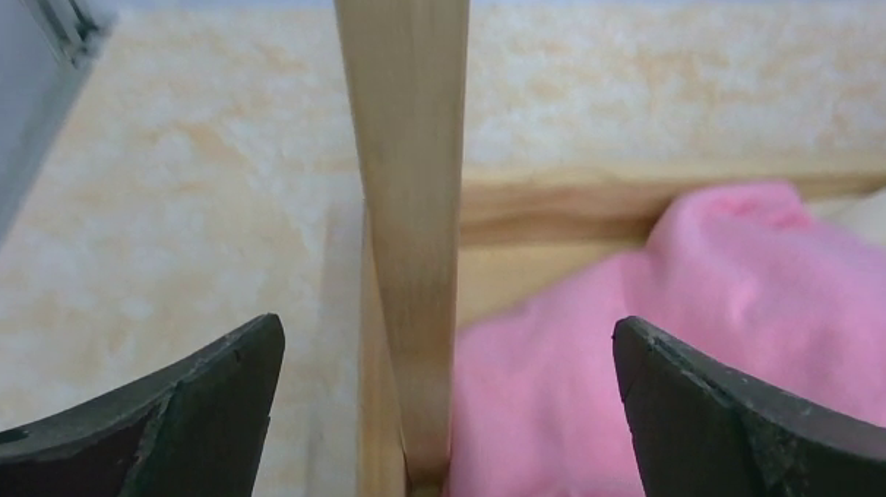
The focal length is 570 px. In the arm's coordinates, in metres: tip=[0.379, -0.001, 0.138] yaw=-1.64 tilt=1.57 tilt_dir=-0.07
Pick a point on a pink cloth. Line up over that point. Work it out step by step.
Pink cloth: at (759, 301)
Spot straight below the gripper: (450, 446)
Offset right in the picture ≈ 0.120 m
Offset up in the picture ≈ 0.048 m
Picture right, in the arm's axes = (cos(yaw), sin(yaw)) = (cos(-1.64), sin(-1.64)) = (-0.069, -0.998)
Picture up, in the arm's axes = (-sin(yaw), cos(yaw)) = (0.998, -0.069)
Move = offset right * picture right + offset up * picture up = 0.120 * (-0.069, -0.998) + 0.048 * (0.998, -0.069) = (0.040, -0.123) m
Goal = tip + move = (0.379, -0.001) + (0.040, -0.123) = (0.419, -0.124) m
Length of the move = sqrt(0.040^2 + (-0.123)^2) = 0.129 m
Lined up before the move (within 0.02 m)? 0.129 >= 0.02, so no
